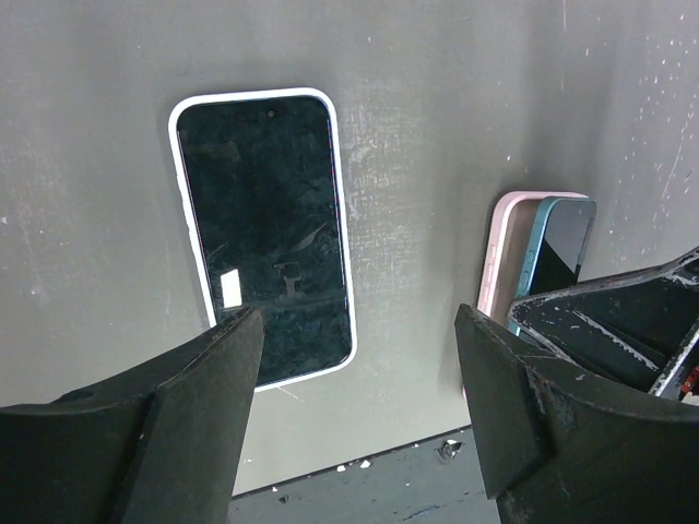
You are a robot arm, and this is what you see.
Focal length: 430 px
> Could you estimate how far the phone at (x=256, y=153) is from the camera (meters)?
Roughly 0.195 meters from the viewpoint.
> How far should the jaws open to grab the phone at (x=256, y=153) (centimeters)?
Around 7.5 centimeters, I'd say.
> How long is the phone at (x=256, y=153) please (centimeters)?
Probably 15.0 centimeters.
